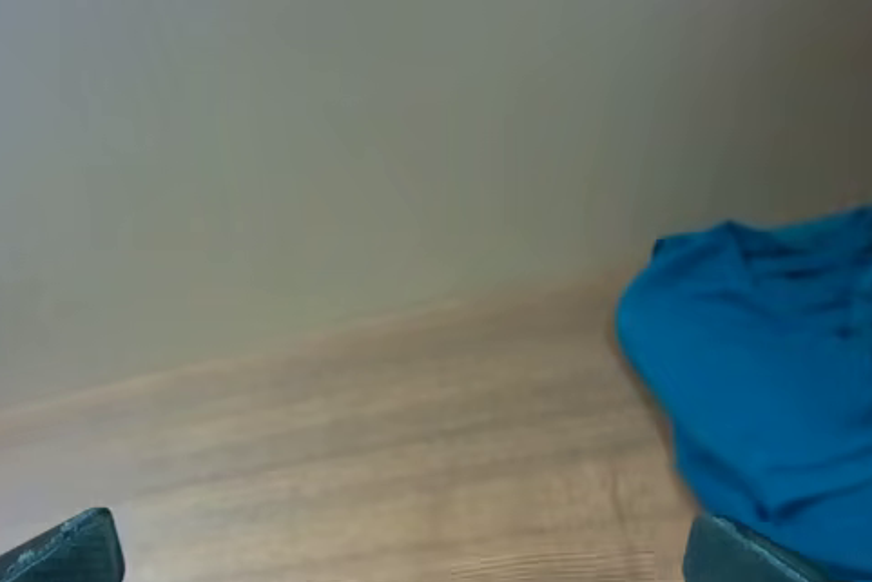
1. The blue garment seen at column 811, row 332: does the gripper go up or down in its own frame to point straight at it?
down
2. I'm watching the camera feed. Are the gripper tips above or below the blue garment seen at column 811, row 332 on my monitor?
below
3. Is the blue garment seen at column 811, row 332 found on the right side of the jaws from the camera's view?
yes
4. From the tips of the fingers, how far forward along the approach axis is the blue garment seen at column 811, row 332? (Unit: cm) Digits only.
27.5
